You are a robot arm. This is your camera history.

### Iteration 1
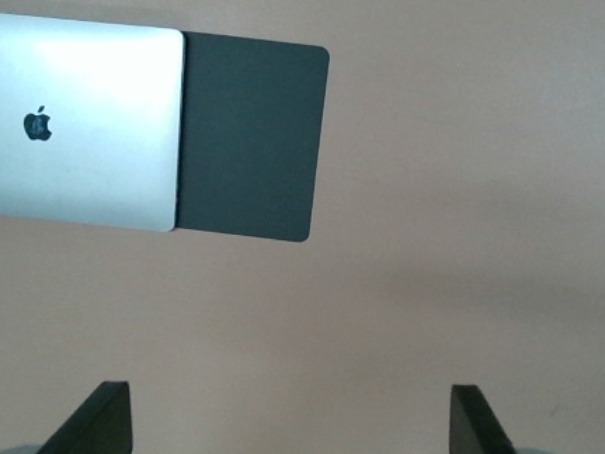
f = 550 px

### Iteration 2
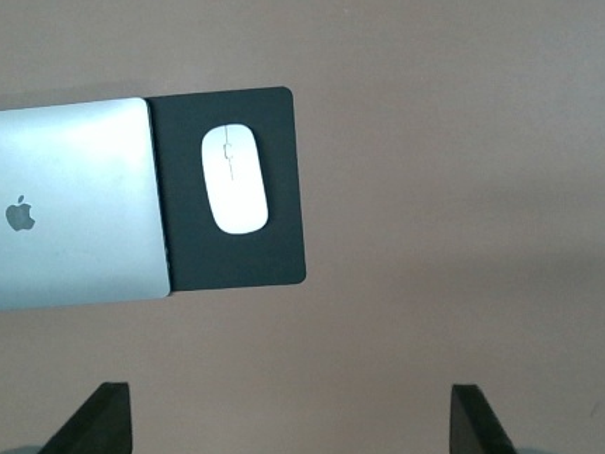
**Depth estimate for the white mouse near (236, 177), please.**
Approximately 56.1 cm.


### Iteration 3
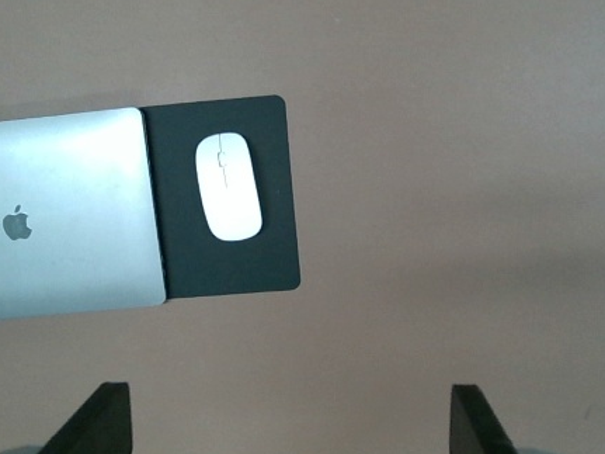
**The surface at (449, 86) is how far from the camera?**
Approximately 55.7 cm.

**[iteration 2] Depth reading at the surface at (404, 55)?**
Approximately 54.8 cm.

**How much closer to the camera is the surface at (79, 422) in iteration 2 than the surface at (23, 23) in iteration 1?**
42.7 cm.

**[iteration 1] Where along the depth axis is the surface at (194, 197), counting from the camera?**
Approximately 59.5 cm.

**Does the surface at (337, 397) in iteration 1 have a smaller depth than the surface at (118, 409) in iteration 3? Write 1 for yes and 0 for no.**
0

